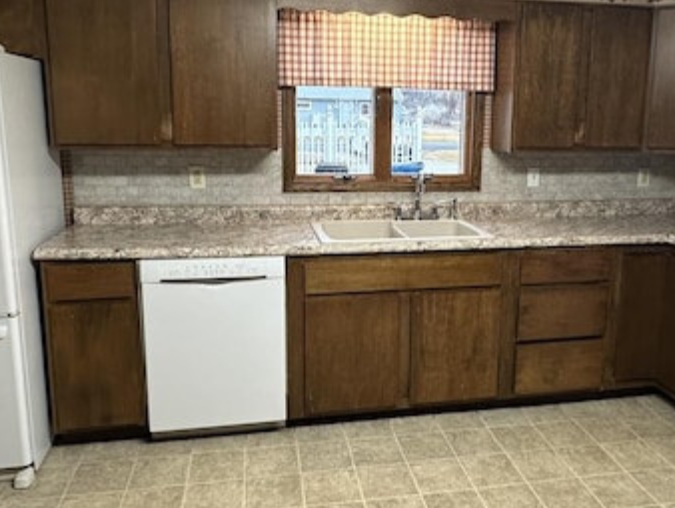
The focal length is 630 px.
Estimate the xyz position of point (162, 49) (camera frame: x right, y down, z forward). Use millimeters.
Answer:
(-804, -959, 2999)

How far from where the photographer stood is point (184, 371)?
9.77 feet

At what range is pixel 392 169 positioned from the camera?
11.7 feet

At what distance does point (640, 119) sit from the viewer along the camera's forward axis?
3.37 m

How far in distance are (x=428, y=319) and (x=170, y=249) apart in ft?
4.08

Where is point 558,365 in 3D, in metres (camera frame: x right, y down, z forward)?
(1.16, 0.58, 3.26)

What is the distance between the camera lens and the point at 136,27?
296 cm

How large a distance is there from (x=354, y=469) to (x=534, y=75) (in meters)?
2.17

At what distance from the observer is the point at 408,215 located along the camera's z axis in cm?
351

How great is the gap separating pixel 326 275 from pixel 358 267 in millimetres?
153

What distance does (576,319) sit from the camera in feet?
10.5

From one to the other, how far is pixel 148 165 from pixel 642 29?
107 inches

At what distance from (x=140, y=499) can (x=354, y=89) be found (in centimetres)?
220

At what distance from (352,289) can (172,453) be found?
1.09 metres

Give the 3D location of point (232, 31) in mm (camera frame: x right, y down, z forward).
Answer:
(-488, -1060, 3015)

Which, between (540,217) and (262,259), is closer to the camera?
(262,259)

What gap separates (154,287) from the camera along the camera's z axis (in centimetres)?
287

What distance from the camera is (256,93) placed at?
3081 millimetres

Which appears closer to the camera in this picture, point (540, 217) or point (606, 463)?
point (606, 463)

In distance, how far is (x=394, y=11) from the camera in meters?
3.16
